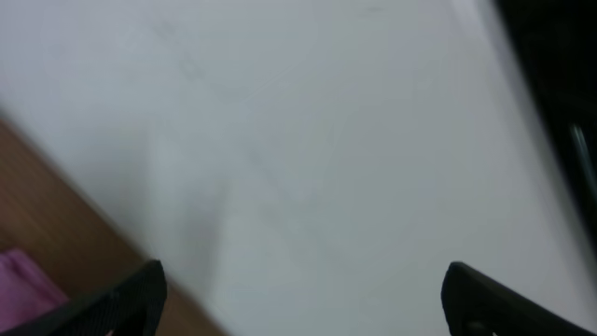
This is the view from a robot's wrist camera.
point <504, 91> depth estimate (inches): 11.3
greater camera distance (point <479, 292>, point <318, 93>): point <318, 93>
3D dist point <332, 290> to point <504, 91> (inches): 10.4
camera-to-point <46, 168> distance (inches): 9.6
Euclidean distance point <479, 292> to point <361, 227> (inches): 9.5
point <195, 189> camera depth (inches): 11.5
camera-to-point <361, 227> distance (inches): 12.4
